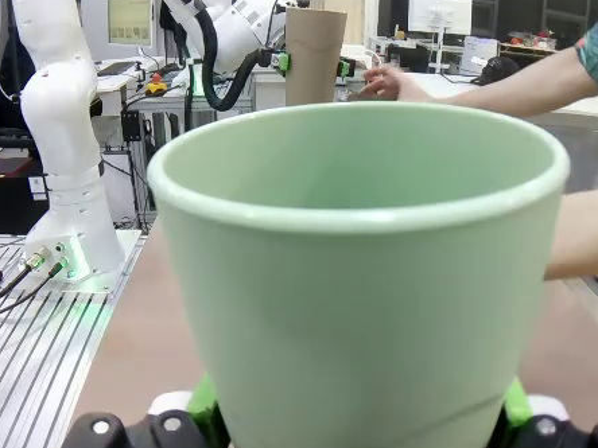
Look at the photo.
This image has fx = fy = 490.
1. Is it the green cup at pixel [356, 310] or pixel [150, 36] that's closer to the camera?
green cup at pixel [356, 310]
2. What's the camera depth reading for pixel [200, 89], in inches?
88.6
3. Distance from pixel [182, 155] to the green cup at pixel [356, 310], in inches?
2.0
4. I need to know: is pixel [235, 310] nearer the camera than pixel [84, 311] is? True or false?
true
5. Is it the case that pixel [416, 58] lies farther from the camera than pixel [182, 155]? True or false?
true
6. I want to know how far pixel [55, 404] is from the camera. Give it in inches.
23.1
